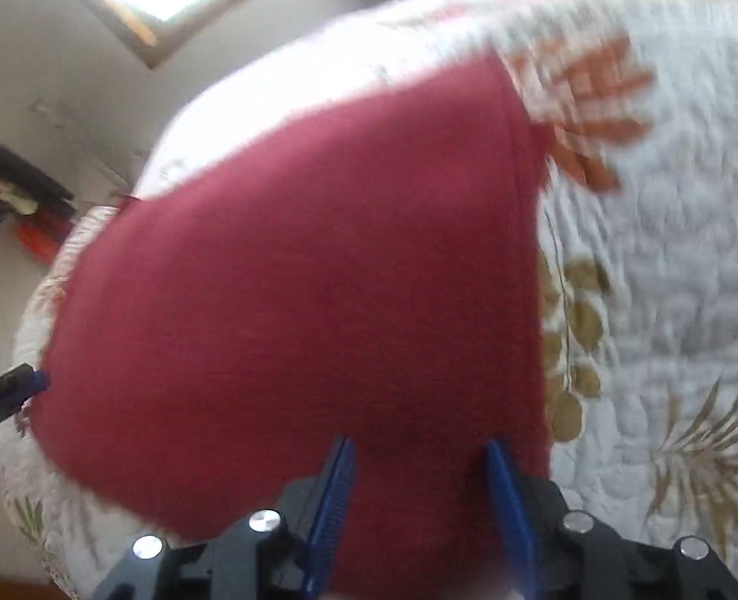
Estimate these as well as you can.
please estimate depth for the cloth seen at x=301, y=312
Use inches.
6.7 inches
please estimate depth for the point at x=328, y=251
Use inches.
7.1 inches
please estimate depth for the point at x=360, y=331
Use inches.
6.3 inches
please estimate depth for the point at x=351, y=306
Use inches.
6.5 inches
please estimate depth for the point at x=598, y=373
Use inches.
6.2 inches
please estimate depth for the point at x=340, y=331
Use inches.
6.4 inches
